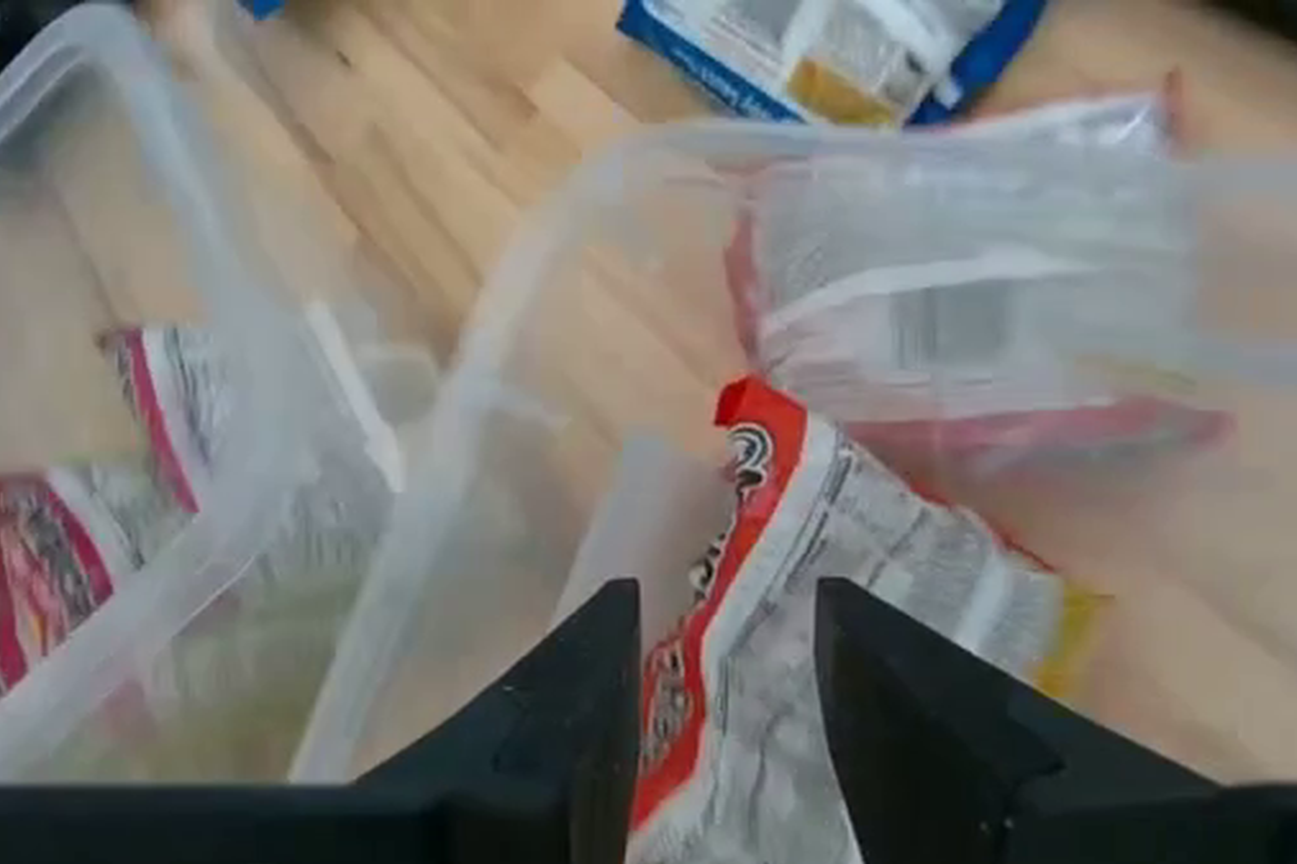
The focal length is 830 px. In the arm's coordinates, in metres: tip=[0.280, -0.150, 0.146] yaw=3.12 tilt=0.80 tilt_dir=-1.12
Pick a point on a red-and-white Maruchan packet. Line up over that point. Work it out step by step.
Red-and-white Maruchan packet: at (724, 696)
Going straight down, the gripper lands at: (919, 688)
Error right in the picture: about -0.027 m
Error up in the picture: about -0.007 m
Picture right, in the arm's axes = (cos(yaw), sin(yaw)) = (cos(3.12), sin(3.12)) = (-1.000, 0.022)
Picture up, in the arm's axes = (-sin(yaw), cos(yaw)) = (-0.022, -1.000)
Move = error right * picture right + error up * picture up = -0.027 * (-1.000, 0.022) + (-0.007) * (-0.022, -1.000) = (0.027, 0.006) m
Target = tip + move = (0.280, -0.150) + (0.027, 0.006) = (0.307, -0.144) m
Distance to move = sqrt(0.027^2 + 0.006^2) = 0.028 m
Lined up before the move (within 0.02 m)? 0.028 >= 0.02, so no
